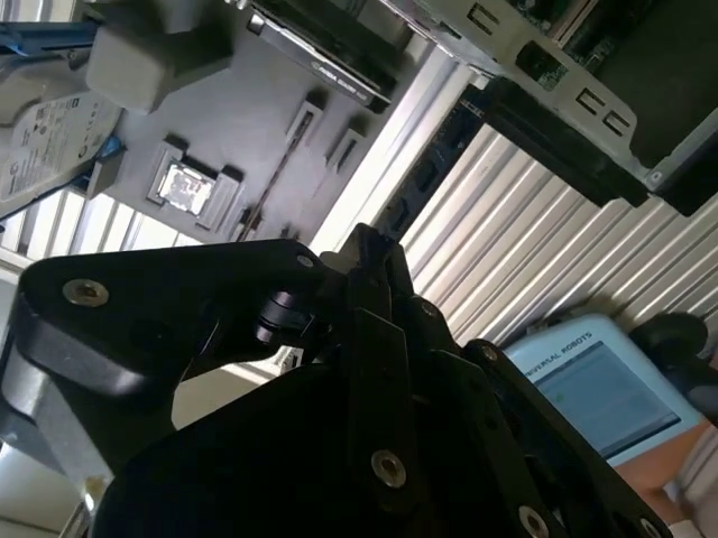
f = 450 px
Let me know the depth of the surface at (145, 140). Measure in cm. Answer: 33.8 cm.
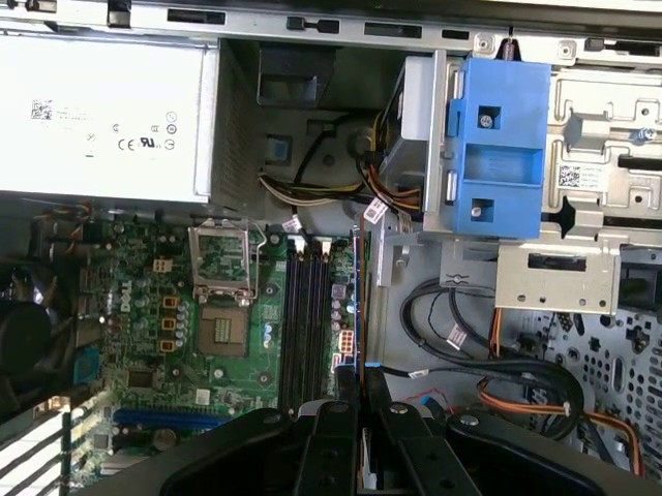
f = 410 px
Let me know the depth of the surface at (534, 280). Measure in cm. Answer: 19.8 cm.
